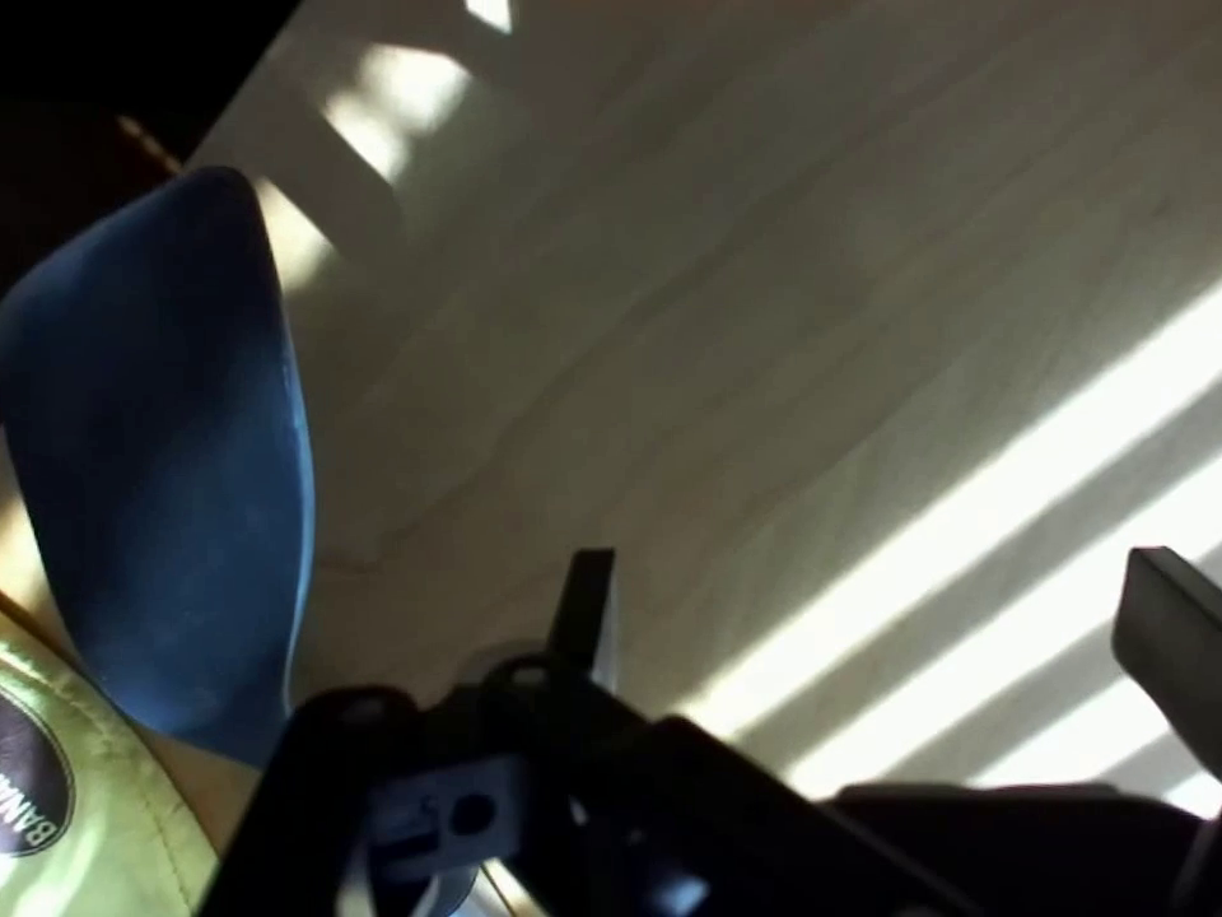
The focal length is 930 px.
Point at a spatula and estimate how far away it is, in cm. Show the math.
Pixel: (157, 446)
Endpoints: (104, 218), (224, 759)
Apparent size = √((224 - 104)² + (759 - 218)²) = 554 px
Physical size ≈ 12.3 cm
Distance from the camera = focal length · physical size / apparent size = 930 · 12.3 / 554 = 20.6 cm
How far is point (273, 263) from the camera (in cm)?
19.2
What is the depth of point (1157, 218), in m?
0.182
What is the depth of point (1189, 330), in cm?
18.7
